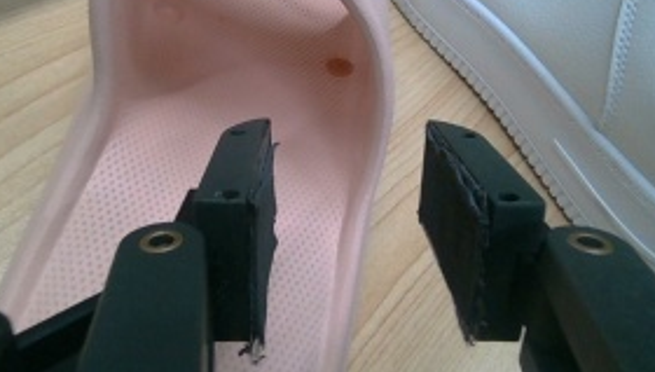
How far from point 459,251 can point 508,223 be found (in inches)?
0.57

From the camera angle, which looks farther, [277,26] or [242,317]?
[277,26]

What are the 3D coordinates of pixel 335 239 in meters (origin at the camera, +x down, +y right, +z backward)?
(0.019, 0.003, -0.178)

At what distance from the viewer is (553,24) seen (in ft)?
0.628

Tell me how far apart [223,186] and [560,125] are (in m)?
0.160

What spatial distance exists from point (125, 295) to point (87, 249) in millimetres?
100

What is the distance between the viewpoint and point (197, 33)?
0.186 m

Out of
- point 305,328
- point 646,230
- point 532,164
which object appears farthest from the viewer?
point 532,164

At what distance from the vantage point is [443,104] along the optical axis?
0.740 feet

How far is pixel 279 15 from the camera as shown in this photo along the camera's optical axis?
19.1 centimetres

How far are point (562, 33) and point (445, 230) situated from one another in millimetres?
128

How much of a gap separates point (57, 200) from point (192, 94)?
59mm

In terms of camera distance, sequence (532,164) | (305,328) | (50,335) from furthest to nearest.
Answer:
1. (532,164)
2. (305,328)
3. (50,335)

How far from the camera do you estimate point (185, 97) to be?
0.185 m

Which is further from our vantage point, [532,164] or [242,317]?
[532,164]

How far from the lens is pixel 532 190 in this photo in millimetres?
84

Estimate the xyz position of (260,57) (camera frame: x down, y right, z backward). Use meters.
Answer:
(-0.049, -0.026, -0.193)

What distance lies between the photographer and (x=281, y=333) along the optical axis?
0.513 feet

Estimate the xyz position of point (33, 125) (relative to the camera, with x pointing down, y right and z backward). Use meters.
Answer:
(-0.020, -0.098, -0.165)

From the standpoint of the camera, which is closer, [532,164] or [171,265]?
[171,265]

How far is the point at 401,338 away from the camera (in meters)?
0.167

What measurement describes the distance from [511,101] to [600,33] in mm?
46

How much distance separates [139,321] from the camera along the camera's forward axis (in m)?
0.060
